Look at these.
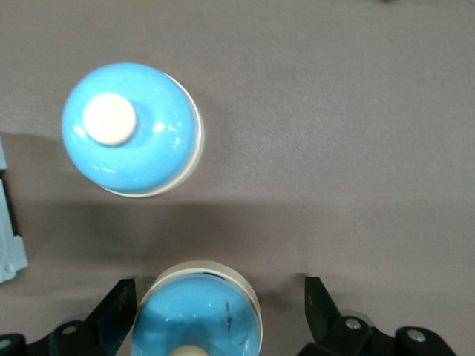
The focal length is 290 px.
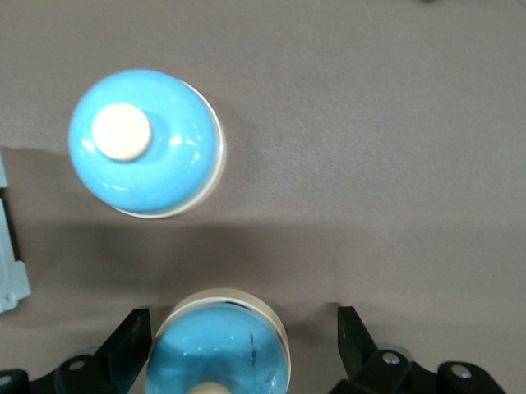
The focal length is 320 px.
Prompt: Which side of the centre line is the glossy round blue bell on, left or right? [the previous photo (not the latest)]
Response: Left

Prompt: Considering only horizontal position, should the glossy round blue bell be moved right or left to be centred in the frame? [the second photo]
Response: Right

